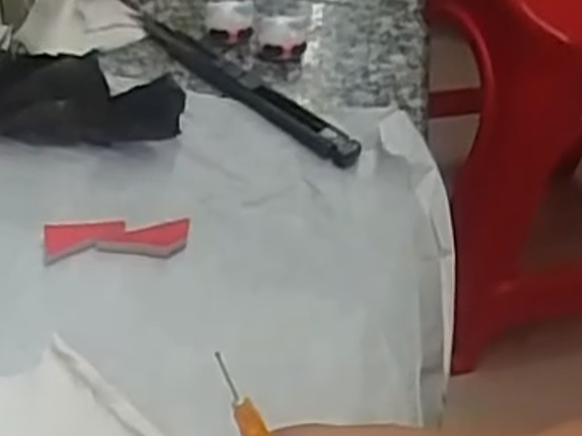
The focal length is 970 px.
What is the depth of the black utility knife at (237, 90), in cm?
46.8
